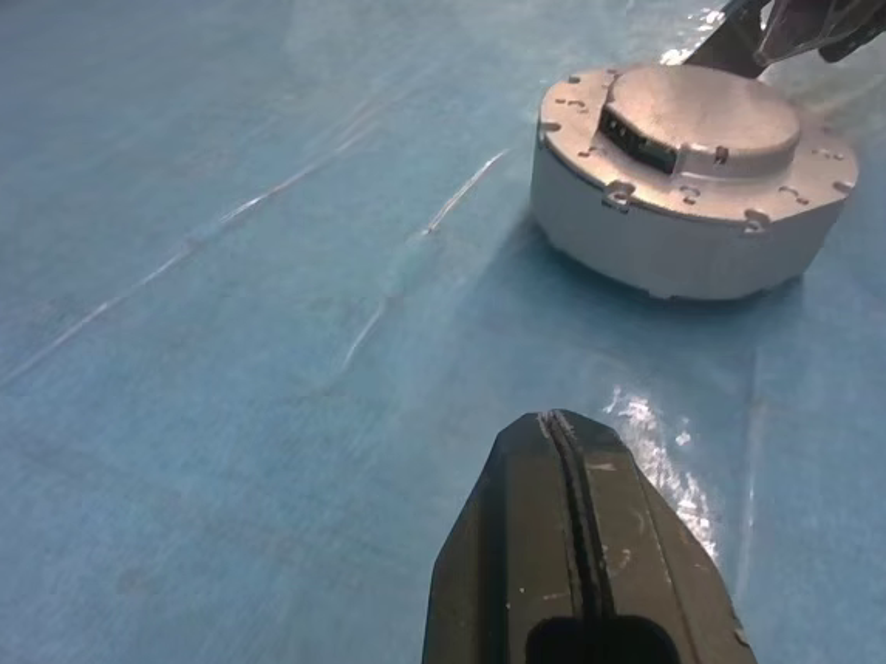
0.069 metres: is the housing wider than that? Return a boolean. True
